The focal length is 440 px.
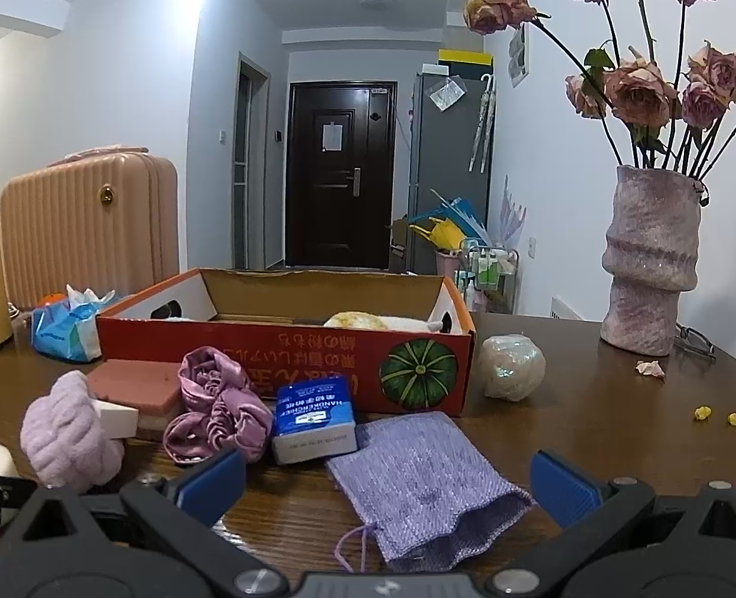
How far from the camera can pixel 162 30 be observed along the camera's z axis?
2374 millimetres

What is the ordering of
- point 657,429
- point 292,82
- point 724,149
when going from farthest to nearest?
point 292,82 → point 724,149 → point 657,429

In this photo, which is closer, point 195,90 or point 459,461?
point 459,461

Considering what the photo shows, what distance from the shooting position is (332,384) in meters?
0.315

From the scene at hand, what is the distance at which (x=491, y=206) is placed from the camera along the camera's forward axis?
2793 millimetres

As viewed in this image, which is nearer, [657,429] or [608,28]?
[657,429]

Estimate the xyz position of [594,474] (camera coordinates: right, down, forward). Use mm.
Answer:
(156, 118, 256)

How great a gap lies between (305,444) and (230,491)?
15.2cm

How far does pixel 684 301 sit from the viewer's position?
666 mm

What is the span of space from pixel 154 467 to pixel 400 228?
4330mm

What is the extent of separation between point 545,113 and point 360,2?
8.962ft

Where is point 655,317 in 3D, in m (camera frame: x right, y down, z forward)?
(0.364, 0.014, 0.474)

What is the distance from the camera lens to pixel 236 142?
354.6 centimetres

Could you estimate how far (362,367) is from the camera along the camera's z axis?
328 millimetres

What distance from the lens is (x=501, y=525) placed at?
0.606ft

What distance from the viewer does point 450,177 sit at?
2942mm

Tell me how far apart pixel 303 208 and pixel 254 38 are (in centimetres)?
200.4

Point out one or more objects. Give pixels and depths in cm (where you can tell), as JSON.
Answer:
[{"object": "pearly ball", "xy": [510, 366], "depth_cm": 34.3}, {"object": "lilac knitted pouch", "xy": [424, 484], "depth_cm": 20.1}, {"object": "box", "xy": [365, 320]}, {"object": "blue handkerchief pack", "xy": [315, 416], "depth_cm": 26.9}]
